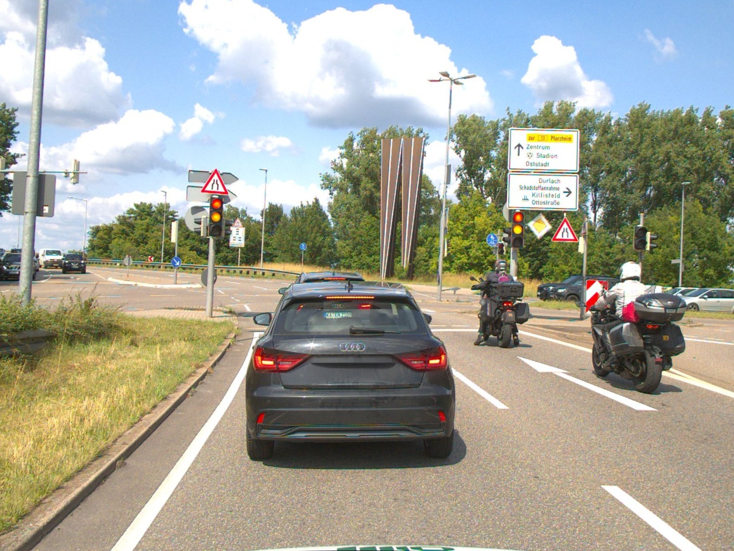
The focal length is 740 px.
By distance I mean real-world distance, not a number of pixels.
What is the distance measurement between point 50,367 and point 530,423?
600 centimetres

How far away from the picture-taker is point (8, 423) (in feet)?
20.3

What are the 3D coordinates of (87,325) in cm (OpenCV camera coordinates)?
(-458, 78, 1210)

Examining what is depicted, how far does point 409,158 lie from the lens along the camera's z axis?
64298 mm

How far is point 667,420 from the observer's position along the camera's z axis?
7897 millimetres

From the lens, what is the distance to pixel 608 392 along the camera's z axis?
9.66 m

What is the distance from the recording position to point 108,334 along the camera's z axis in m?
13.2

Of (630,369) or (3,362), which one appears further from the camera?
(630,369)

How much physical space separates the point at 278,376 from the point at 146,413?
239cm

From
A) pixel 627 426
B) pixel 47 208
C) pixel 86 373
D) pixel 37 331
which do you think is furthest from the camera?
pixel 47 208

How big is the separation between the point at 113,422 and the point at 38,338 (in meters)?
4.52

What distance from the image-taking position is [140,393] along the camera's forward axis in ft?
26.6

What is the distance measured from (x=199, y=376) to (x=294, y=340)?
4.91m

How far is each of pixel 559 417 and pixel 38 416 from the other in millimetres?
5205

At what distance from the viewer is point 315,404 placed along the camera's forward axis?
18.7ft

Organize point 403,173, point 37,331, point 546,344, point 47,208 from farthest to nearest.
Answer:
point 403,173, point 546,344, point 47,208, point 37,331

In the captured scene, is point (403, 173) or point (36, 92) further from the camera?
point (403, 173)

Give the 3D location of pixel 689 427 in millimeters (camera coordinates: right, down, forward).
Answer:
(3256, 1462, 7529)

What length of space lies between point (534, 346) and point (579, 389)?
5.11 m

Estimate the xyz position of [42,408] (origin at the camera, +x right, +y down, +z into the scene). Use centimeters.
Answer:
(-309, 121, 702)

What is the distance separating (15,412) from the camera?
677 cm

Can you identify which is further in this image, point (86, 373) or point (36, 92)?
point (36, 92)

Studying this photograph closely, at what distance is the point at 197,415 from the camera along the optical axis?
786 centimetres
